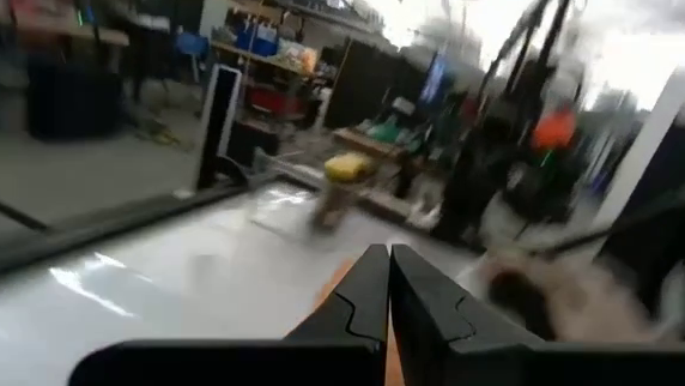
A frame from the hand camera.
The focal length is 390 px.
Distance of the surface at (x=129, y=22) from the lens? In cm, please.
roughly 379.6 cm

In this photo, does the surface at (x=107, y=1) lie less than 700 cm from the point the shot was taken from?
yes

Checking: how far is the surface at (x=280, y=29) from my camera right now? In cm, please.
roughly 459.0 cm

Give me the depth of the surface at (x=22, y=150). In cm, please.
roughly 266.2 cm

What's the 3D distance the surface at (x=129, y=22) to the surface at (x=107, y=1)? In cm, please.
roughly 26.9 cm

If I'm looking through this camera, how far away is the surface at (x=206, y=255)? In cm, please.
roughly 46.3 cm

